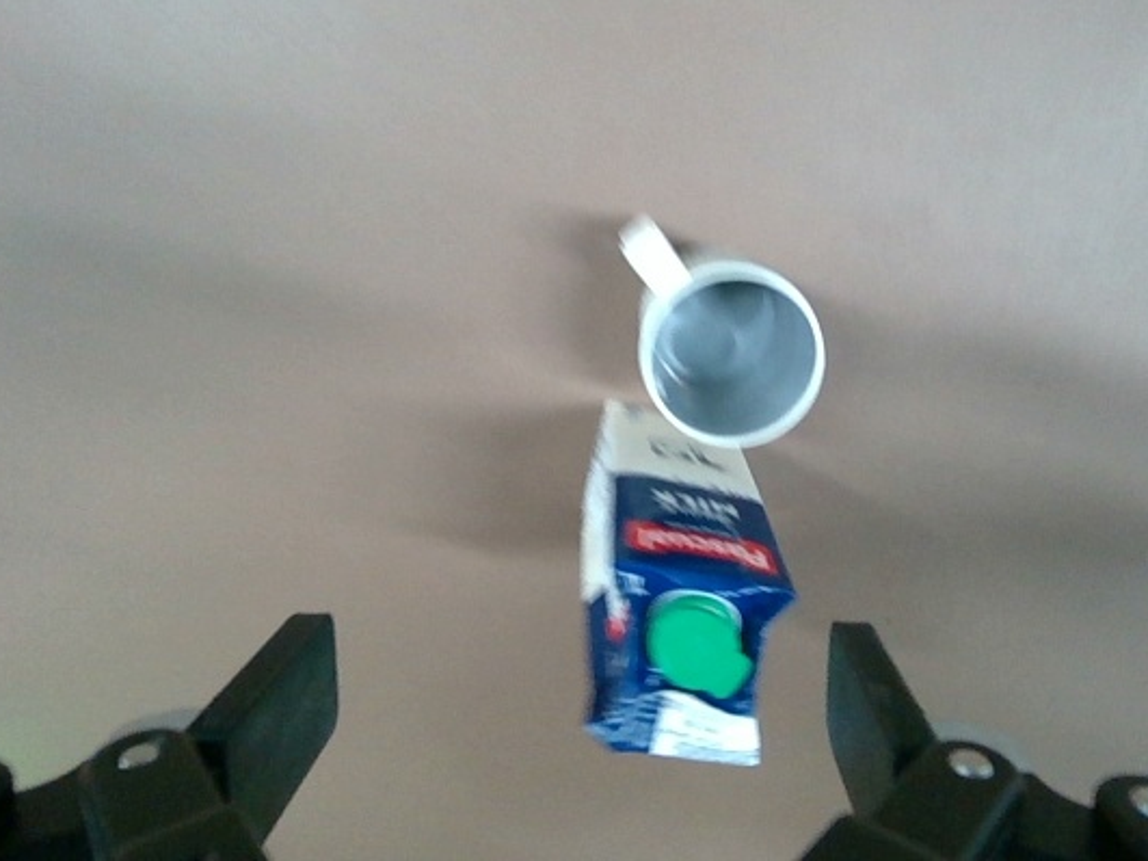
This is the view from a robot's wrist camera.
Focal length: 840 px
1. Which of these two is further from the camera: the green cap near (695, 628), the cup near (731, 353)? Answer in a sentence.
Ranking the green cap near (695, 628) and the cup near (731, 353) by depth, the farther comes out as the cup.
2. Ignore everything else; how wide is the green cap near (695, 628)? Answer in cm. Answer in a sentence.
The breadth of the green cap near (695, 628) is about 3.4 centimetres.
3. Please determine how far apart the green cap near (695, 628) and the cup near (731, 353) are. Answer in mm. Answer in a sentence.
Going straight from the green cap near (695, 628) to the cup near (731, 353) covers 205 millimetres.
